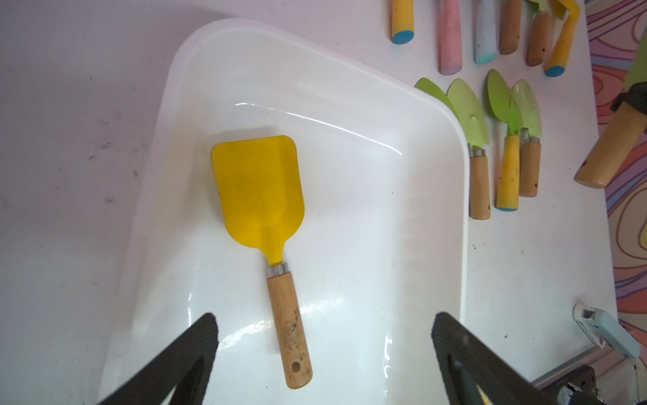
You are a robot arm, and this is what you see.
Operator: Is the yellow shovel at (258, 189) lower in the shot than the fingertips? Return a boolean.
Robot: False.
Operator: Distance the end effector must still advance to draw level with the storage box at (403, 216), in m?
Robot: 0.157 m ahead.
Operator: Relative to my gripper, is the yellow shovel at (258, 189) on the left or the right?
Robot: For the yellow shovel at (258, 189), it's left.
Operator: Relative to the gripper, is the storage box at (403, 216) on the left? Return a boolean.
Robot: false
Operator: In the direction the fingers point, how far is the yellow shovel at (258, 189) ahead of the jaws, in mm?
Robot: Around 104 mm to go.
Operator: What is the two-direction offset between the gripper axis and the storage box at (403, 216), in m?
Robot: Move 0.089 m right and 0.043 m down.
